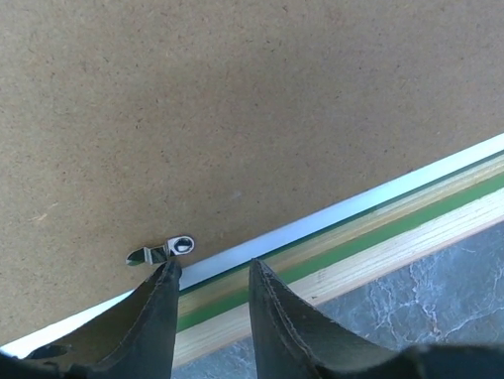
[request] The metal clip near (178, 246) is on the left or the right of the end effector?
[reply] Left, as far as I can tell.
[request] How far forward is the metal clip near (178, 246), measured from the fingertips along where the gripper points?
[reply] About 0.7 cm.
